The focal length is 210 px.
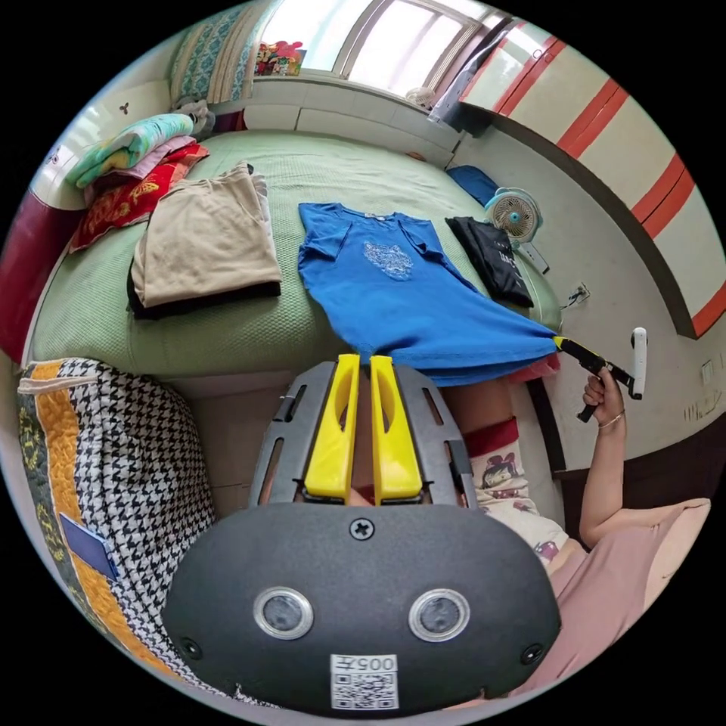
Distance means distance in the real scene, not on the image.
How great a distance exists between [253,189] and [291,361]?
461 millimetres

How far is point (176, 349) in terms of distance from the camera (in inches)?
13.19

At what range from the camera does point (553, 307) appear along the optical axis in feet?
3.00

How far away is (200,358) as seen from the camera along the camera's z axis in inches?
14.52

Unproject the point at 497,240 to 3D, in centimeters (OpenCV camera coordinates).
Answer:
(59.9, -57.5, 74.9)

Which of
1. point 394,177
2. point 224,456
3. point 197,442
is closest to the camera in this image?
point 197,442

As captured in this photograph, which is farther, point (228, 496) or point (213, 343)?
point (228, 496)

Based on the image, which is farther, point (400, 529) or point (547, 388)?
point (547, 388)

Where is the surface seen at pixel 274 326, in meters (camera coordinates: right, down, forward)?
(-0.194, -0.087, 0.421)

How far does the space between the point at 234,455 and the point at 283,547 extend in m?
0.92

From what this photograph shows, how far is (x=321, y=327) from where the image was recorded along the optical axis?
0.47m

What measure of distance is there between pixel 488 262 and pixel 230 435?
1219 mm

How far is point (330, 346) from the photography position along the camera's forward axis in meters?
0.49

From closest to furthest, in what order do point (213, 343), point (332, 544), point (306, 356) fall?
1. point (332, 544)
2. point (213, 343)
3. point (306, 356)

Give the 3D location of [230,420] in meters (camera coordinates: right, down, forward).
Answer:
(-0.574, 0.227, 0.775)

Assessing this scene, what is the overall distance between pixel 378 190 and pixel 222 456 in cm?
131.9

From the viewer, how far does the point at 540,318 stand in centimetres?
82.9

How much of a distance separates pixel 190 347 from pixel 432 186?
5.140 feet

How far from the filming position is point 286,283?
45.0 centimetres

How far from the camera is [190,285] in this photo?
29.2 centimetres

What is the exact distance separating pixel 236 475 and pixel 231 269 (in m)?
0.78

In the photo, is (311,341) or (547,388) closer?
(311,341)

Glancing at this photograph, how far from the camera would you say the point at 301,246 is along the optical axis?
472 millimetres
